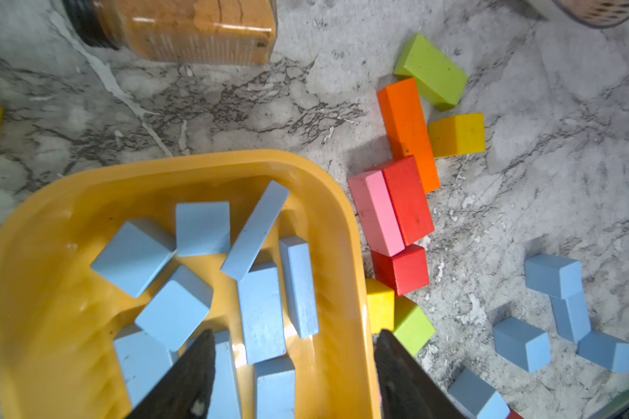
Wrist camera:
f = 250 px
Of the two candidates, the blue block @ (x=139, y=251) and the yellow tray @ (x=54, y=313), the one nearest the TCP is the blue block.
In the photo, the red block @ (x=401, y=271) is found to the right of the gripper.
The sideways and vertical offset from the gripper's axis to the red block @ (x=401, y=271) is 8 centimeters right and 4 centimeters down.
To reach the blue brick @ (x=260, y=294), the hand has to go left.
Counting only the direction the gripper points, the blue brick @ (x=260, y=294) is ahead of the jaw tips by 6 centimeters.
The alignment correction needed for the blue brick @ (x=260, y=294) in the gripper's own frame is 2 centimeters left and 4 centimeters down.
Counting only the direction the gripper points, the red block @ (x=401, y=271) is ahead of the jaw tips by 8 centimeters.
